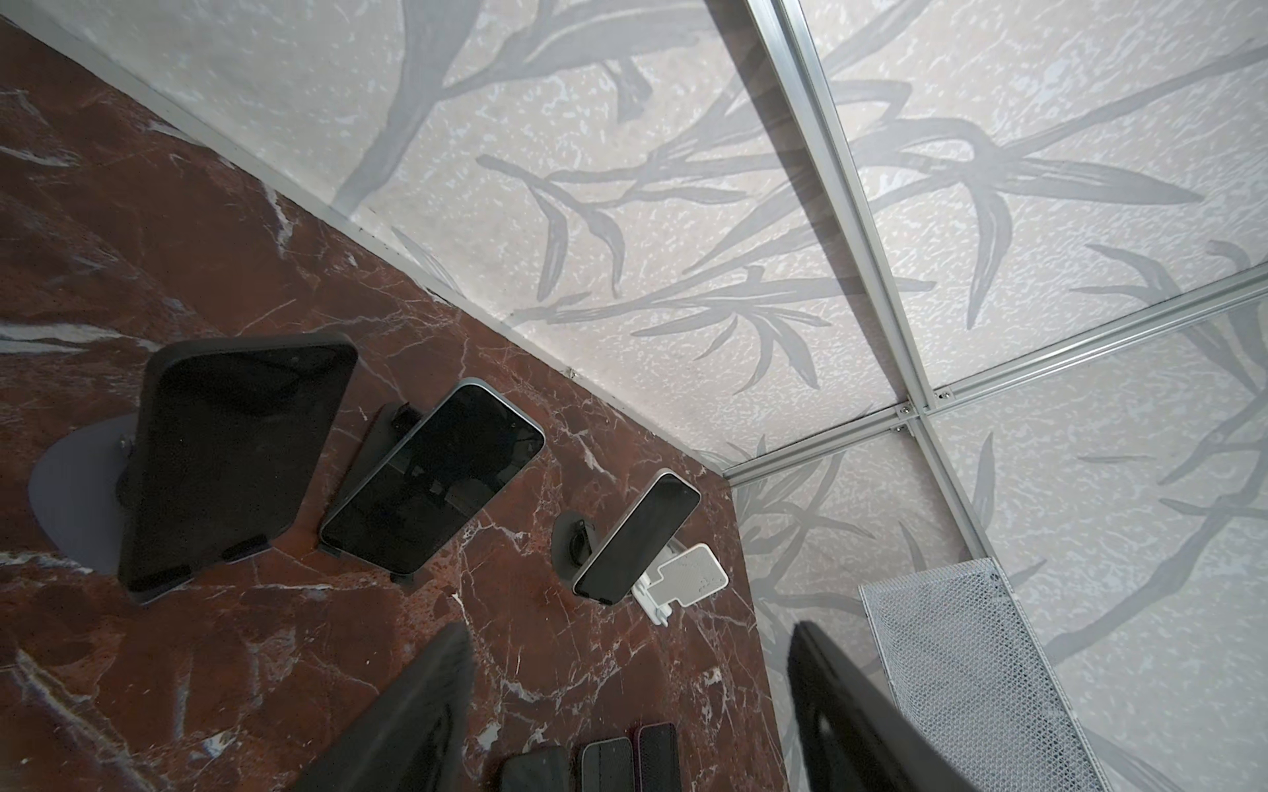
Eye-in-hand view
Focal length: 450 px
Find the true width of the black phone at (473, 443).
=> Approximately 71 mm
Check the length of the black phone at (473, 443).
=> Approximately 145 mm
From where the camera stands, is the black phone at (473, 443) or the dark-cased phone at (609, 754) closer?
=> The black phone
